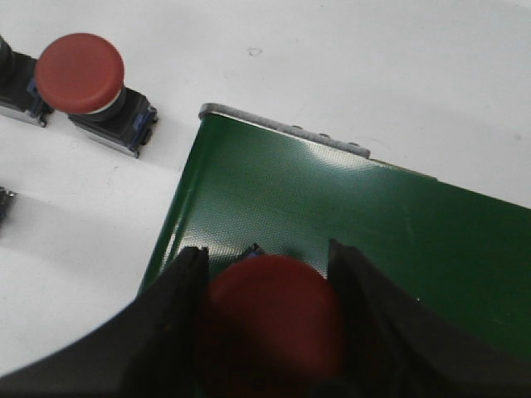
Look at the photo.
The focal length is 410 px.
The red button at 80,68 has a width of 1.5 in.
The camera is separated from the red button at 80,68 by 7.1 in.
